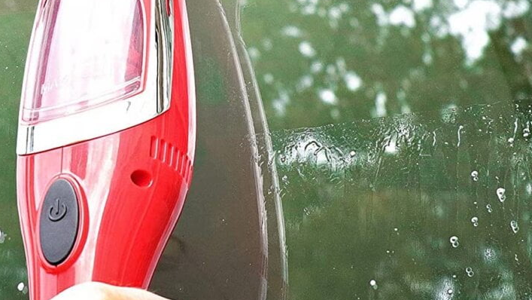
Any idea how wide the gray power button is in metres? Just the number.
Answer:
0.018
I need the length of the gray power button. Answer in metres. Just the number.
Answer:
0.039
Can you measure the red handheld device located at <115, 45> to the gray power button located at <59, 221> in metres? Just the number.
Answer:
0.089
